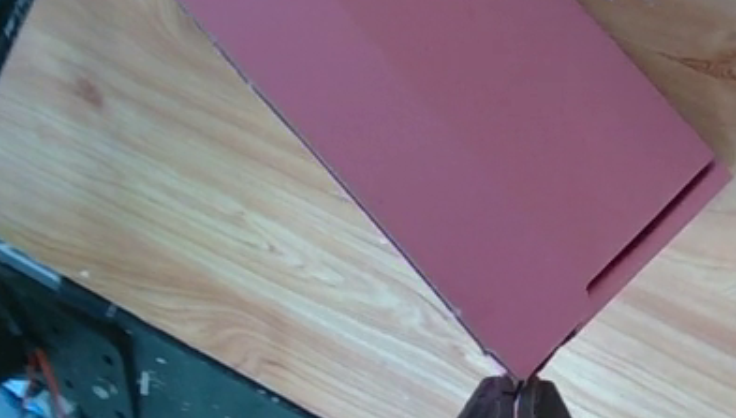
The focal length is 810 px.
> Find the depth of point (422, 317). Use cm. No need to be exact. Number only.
29
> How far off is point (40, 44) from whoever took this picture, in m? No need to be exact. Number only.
0.36
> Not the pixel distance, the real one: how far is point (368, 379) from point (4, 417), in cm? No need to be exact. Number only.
34
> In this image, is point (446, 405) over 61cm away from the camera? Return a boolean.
false
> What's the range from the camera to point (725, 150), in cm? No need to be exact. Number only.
20
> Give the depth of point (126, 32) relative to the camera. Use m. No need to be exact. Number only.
0.33
